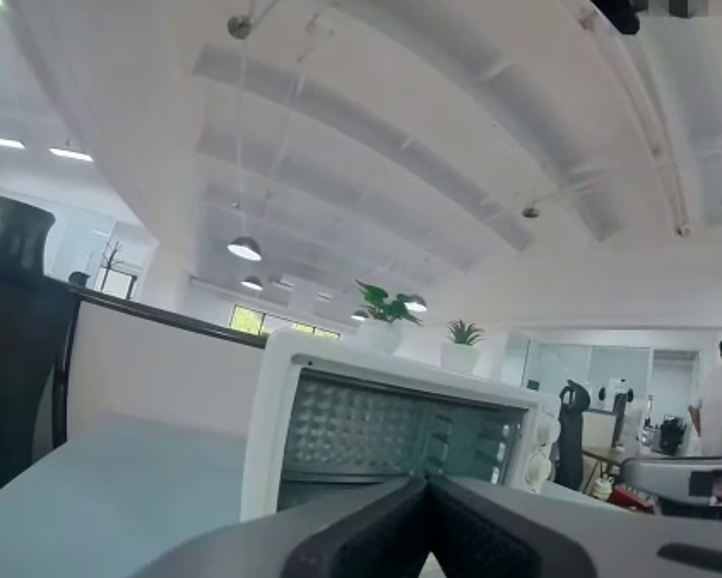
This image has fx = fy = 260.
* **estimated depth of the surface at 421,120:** 273cm.
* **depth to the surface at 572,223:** 288cm.
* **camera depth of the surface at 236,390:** 58cm.
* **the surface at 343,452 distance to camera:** 42cm.
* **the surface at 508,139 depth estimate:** 241cm.
